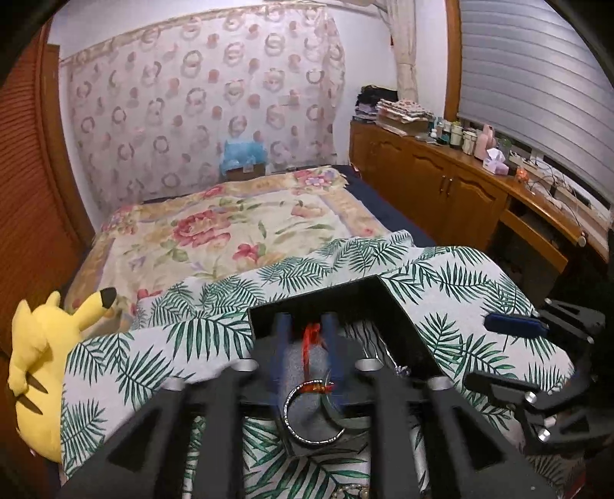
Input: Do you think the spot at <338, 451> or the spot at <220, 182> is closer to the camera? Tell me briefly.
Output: Closer: the spot at <338, 451>
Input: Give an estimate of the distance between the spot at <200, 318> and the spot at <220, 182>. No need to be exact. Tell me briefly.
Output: Approximately 178 centimeters.
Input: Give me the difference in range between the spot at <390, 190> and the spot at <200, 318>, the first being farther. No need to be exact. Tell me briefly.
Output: by 144 centimeters
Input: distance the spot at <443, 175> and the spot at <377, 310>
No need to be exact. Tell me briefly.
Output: ~132 centimeters
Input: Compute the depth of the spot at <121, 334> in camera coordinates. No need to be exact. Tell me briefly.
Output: 22 centimeters or so.
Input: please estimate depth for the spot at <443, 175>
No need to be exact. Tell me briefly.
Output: Around 116 centimeters.
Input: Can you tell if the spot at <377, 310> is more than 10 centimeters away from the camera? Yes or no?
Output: Yes
